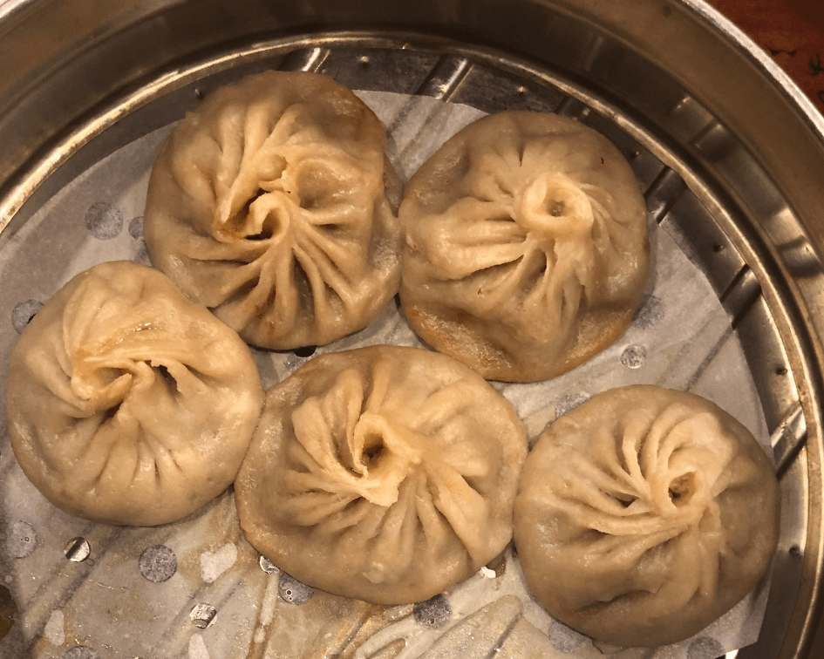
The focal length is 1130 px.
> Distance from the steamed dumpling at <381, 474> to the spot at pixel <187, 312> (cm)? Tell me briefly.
5.6 cm
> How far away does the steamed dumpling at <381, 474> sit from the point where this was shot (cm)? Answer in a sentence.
That's 22.1 cm.
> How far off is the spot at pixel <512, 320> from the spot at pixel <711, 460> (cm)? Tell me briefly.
roughly 5.0 cm
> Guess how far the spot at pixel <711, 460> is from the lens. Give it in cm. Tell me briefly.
Depth: 23.1 cm.
